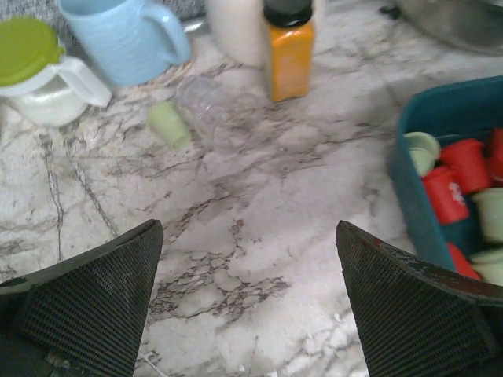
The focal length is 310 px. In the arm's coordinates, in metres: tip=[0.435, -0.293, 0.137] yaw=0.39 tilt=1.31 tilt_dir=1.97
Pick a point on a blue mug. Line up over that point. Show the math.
Blue mug: at (126, 36)
Where the gripper would land: (253, 272)
Offset right in the image ≈ -0.120 m
Offset up in the image ≈ 0.216 m
Image right, in the arm's axes = (cos(yaw), sin(yaw)) = (cos(0.39), sin(0.39)) = (0.925, 0.380)
Image up, in the arm's axes = (-sin(yaw), cos(yaw)) = (-0.380, 0.925)
Move = offset right * image right + offset up * image up = -0.120 * (0.925, 0.380) + 0.216 * (-0.380, 0.925) = (-0.193, 0.154) m
Target = tip + move = (0.435, -0.293) + (-0.193, 0.154) = (0.242, -0.139) m
Distance to move = sqrt((-0.193)^2 + 0.154^2) = 0.247 m
Lined up to begin with (within 0.02 m)? 0.247 >= 0.02, so no
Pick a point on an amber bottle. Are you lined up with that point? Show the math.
Amber bottle: at (290, 49)
Where the gripper would land: (253, 272)
Offset right in the image ≈ 0.039 m
Offset up in the image ≈ 0.179 m
Image right, in the arm's axes = (cos(yaw), sin(yaw)) = (cos(0.39), sin(0.39)) = (0.925, 0.380)
Image up, in the arm's axes = (-sin(yaw), cos(yaw)) = (-0.380, 0.925)
Move = offset right * image right + offset up * image up = 0.039 * (0.925, 0.380) + 0.179 * (-0.380, 0.925) = (-0.032, 0.180) m
Target = tip + move = (0.435, -0.293) + (-0.032, 0.180) = (0.403, -0.113) m
Distance to move = sqrt((-0.032)^2 + 0.180^2) = 0.183 m
Lined up (within 0.02 m)? 0.183 >= 0.02, so no
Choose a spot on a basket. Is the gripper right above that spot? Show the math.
Basket: at (410, 171)
Where the gripper would land: (253, 272)
Offset right in the image ≈ 0.120 m
Offset up in the image ≈ 0.059 m
Image right, in the arm's axes = (cos(yaw), sin(yaw)) = (cos(0.39), sin(0.39)) = (0.925, 0.380)
Image up, in the arm's axes = (-sin(yaw), cos(yaw)) = (-0.380, 0.925)
Move = offset right * image right + offset up * image up = 0.120 * (0.925, 0.380) + 0.059 * (-0.380, 0.925) = (0.089, 0.100) m
Target = tip + move = (0.435, -0.293) + (0.089, 0.100) = (0.524, -0.193) m
Distance to move = sqrt(0.089^2 + 0.100^2) = 0.134 m
Lined up (within 0.02 m)? 0.134 >= 0.02, so no
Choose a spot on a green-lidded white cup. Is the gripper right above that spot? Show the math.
Green-lidded white cup: at (36, 70)
Where the gripper would land: (253, 272)
Offset right in the image ≈ -0.195 m
Offset up in the image ≈ 0.171 m
Image right, in the arm's axes = (cos(yaw), sin(yaw)) = (cos(0.39), sin(0.39)) = (0.925, 0.380)
Image up, in the arm's axes = (-sin(yaw), cos(yaw)) = (-0.380, 0.925)
Move = offset right * image right + offset up * image up = -0.195 * (0.925, 0.380) + 0.171 * (-0.380, 0.925) = (-0.245, 0.084) m
Target = tip + move = (0.435, -0.293) + (-0.245, 0.084) = (0.190, -0.209) m
Distance to move = sqrt((-0.245)^2 + 0.084^2) = 0.259 m
Lined up (within 0.02 m)? 0.259 >= 0.02, so no
